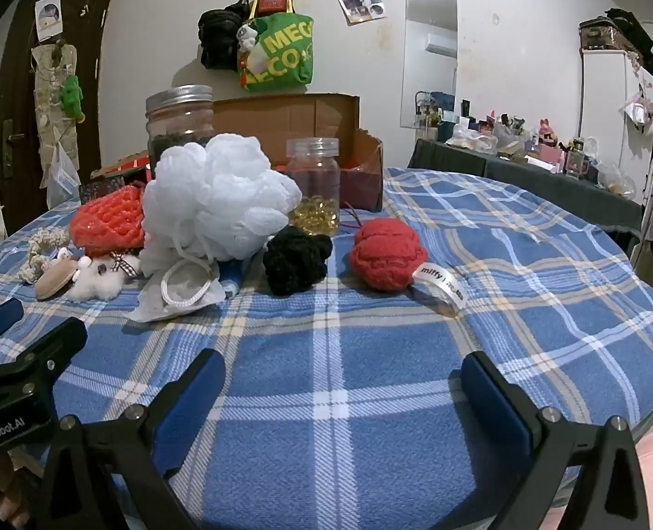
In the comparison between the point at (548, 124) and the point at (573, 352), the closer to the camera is the point at (573, 352).
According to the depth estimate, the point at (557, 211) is 28.1 cm from the camera.
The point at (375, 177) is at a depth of 26.2 cm.
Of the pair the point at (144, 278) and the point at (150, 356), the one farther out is the point at (144, 278).
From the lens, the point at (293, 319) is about 13.6 cm away.
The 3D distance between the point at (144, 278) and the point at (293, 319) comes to 11.5 cm.
